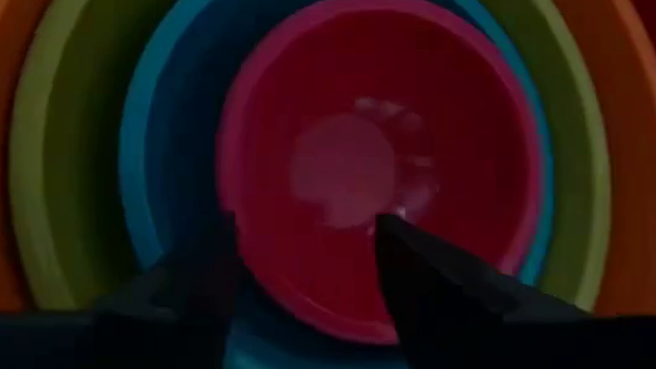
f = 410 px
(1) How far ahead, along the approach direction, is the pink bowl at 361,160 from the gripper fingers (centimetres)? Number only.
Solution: 6.2
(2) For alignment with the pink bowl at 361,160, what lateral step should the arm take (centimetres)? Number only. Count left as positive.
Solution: -2.5
